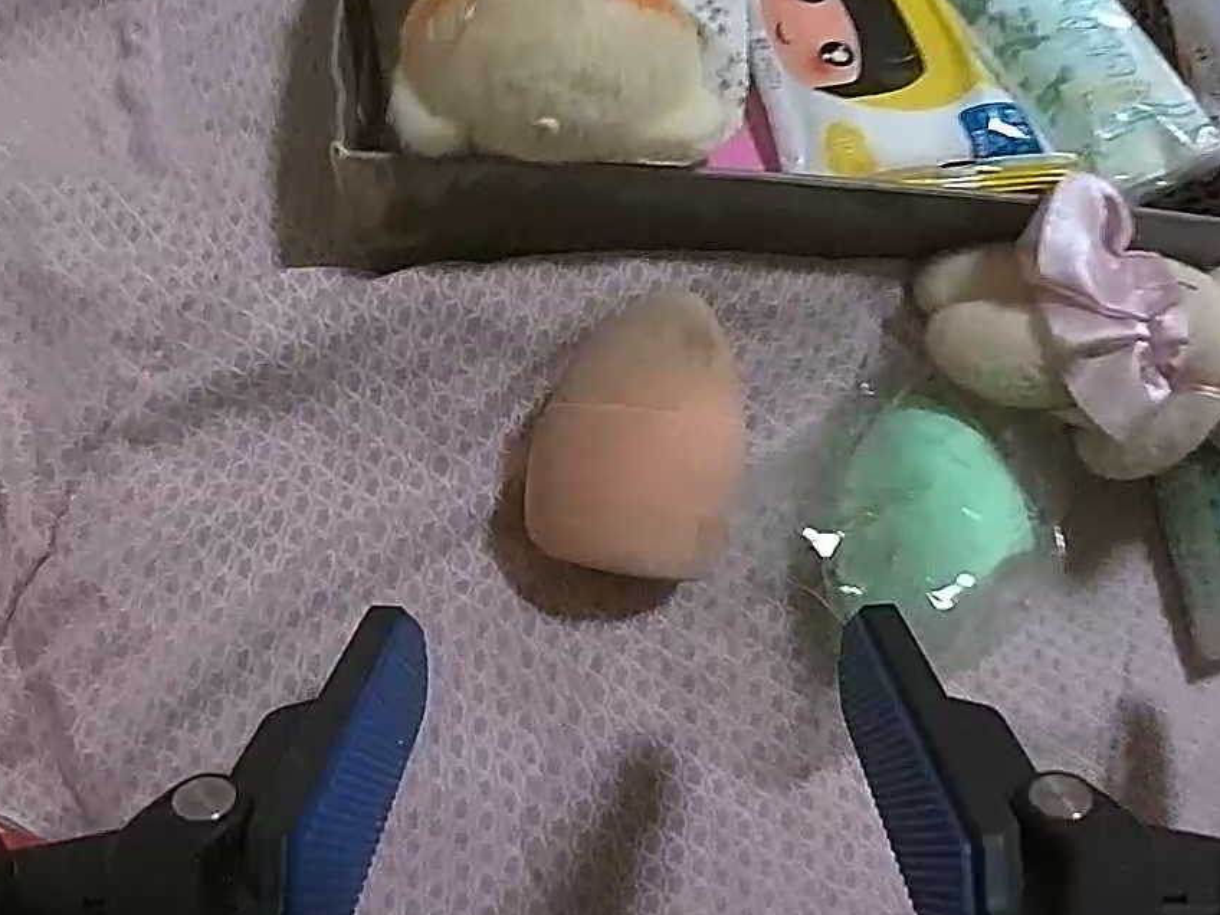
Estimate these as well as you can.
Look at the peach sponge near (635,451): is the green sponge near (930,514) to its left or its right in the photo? Right.
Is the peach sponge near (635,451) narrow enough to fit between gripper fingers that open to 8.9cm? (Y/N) Y.
